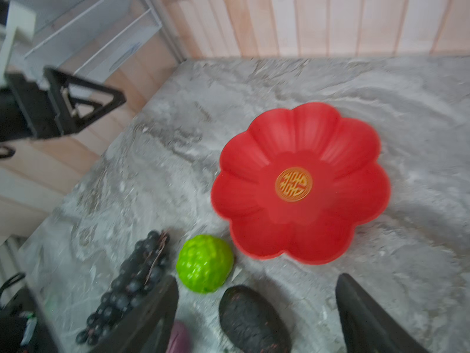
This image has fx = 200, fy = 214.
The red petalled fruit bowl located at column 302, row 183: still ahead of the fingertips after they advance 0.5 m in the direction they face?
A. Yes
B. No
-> B. No
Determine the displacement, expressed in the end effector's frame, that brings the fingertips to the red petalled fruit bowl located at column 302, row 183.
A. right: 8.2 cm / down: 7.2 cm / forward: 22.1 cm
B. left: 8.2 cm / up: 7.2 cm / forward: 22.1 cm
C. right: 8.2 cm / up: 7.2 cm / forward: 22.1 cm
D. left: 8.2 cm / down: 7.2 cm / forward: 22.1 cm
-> A. right: 8.2 cm / down: 7.2 cm / forward: 22.1 cm
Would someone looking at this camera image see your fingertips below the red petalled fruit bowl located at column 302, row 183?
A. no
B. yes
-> B. yes
